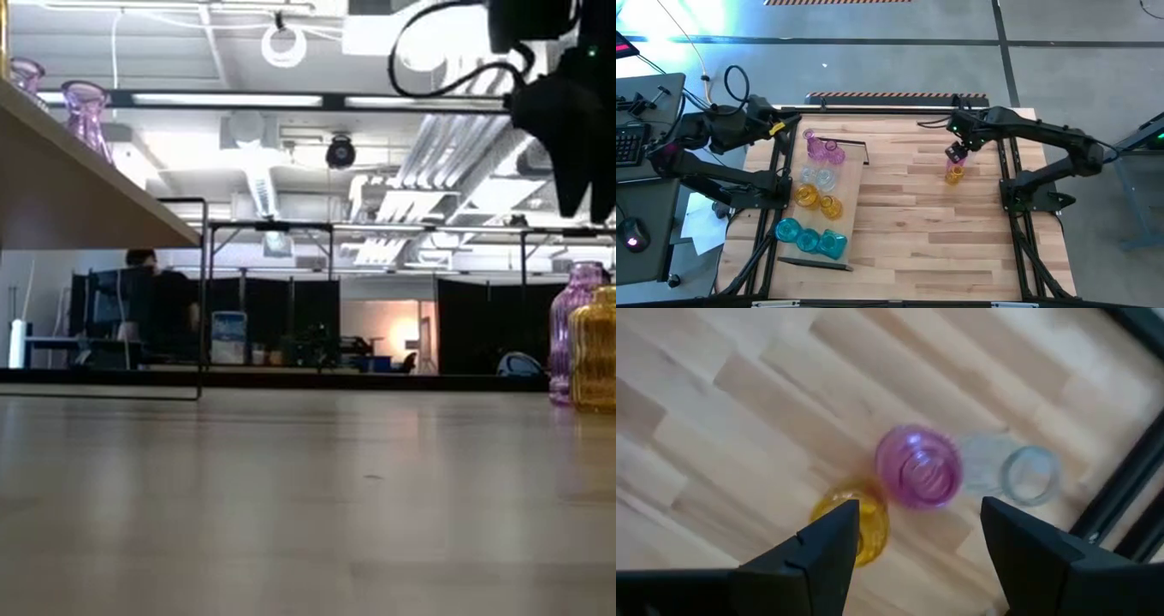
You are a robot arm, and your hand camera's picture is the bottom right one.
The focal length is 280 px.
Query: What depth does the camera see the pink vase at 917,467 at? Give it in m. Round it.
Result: Around 0.17 m.
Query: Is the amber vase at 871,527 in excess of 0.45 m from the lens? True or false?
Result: false
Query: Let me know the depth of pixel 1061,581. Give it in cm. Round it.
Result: I'd say 6 cm.
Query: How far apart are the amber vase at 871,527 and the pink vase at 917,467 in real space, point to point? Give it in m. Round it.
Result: Just about 0.06 m.
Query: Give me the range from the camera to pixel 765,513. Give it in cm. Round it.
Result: Around 27 cm.
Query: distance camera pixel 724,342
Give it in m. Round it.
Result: The depth is 0.25 m.
